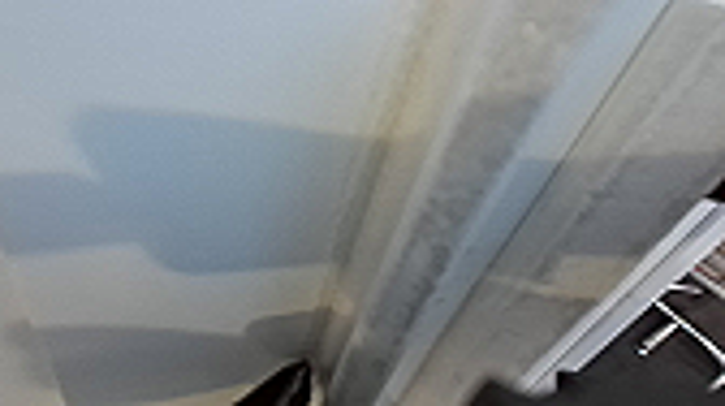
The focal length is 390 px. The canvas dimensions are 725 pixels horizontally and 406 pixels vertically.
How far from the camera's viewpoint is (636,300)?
0.37m

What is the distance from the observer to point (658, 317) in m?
1.64

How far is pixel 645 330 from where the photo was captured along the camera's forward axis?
1.58 metres

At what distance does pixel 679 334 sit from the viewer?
5.220 feet

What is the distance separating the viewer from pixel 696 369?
1490 millimetres
